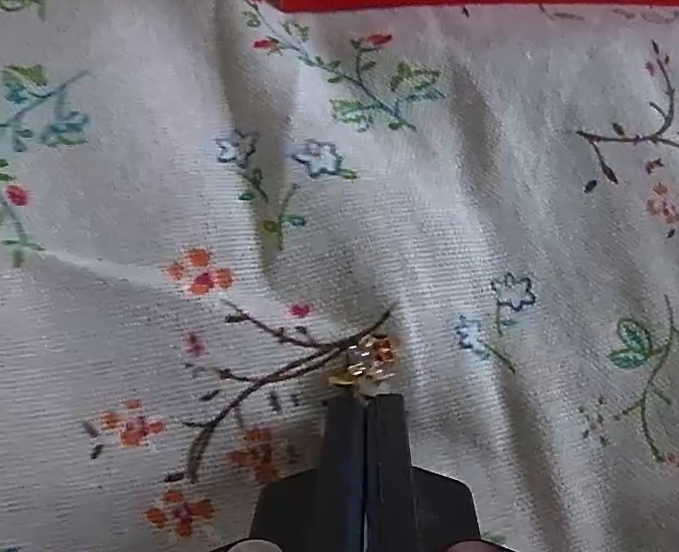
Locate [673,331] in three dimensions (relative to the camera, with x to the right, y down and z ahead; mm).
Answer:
(70, 13, 137)

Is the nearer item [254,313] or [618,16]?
[254,313]

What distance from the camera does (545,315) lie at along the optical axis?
0.137 meters

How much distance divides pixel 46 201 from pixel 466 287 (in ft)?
0.283

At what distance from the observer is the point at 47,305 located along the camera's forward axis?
0.126m

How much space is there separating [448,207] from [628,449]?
2.41 inches

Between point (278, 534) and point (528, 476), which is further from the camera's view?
point (528, 476)

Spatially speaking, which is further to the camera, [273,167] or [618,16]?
[618,16]

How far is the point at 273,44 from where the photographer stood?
155 mm

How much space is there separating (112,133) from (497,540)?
4.34 inches

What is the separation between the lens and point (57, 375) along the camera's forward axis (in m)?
0.121

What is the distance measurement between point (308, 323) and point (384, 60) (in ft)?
0.220

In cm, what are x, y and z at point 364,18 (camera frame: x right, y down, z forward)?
(0.6, -6.3, 16.4)

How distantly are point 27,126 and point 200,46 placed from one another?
0.141ft

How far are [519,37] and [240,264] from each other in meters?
0.090

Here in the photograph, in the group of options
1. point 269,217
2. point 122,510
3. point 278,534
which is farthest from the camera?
point 269,217

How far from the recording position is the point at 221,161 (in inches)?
5.54

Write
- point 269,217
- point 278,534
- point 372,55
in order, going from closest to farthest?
point 278,534 < point 269,217 < point 372,55

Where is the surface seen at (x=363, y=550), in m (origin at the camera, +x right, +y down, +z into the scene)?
(0.003, 0.035, 0.085)

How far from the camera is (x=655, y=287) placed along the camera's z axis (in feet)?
0.461

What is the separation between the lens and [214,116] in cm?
14.5

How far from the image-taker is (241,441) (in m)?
0.120

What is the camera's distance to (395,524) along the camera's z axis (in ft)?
0.279
